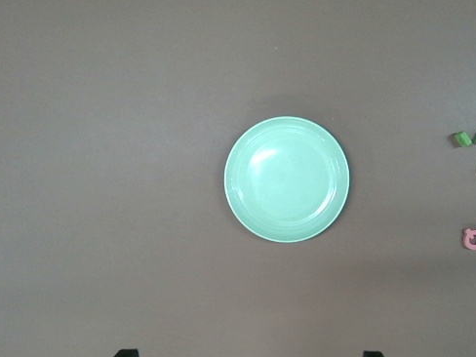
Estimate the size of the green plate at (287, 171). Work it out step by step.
Actual size ≈ 19.9 cm
Opposite edges: (286, 117), (286, 242)
Size in the image = 242 - 117 = 125 px
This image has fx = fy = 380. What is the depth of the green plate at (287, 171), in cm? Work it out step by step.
Depth = focal length · actual size / size in the image = 380 · 19.9 / 125 = 60.5 cm
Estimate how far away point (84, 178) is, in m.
0.651
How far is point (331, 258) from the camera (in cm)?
64.5
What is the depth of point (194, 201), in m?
0.645
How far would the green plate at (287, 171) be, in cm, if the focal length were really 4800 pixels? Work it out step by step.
Depth = focal length · actual size / size in the image = 4800 · 19.9 / 125 = 764.2 cm
